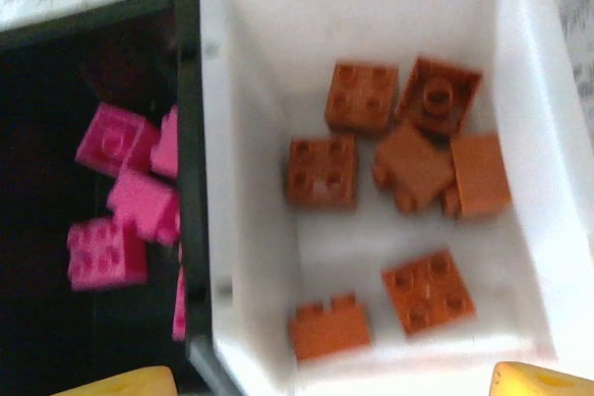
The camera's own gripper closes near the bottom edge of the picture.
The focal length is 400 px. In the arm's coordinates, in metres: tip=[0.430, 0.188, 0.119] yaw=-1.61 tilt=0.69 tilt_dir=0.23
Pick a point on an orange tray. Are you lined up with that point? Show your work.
Orange tray: at (243, 244)
Spot straight below the gripper: (368, 358)
Offset right in the image ≈ -0.035 m
Offset up in the image ≈ 0.040 m
Image right, in the arm's axes = (cos(yaw), sin(yaw)) = (cos(-1.61), sin(-1.61)) = (-0.039, -0.999)
Image up, in the arm's axes = (-sin(yaw), cos(yaw)) = (0.999, -0.039)
Move = offset right · image right + offset up · image up = -0.035 · (-0.039, -0.999) + 0.040 · (0.999, -0.039) = (0.041, 0.033) m
Target = tip + move = (0.430, 0.188) + (0.041, 0.033) = (0.471, 0.221) m
Length of the move = √(0.041² + 0.033²) = 0.053 m
Lined up (within 0.02 m)? 0.053 ≥ 0.02, so no
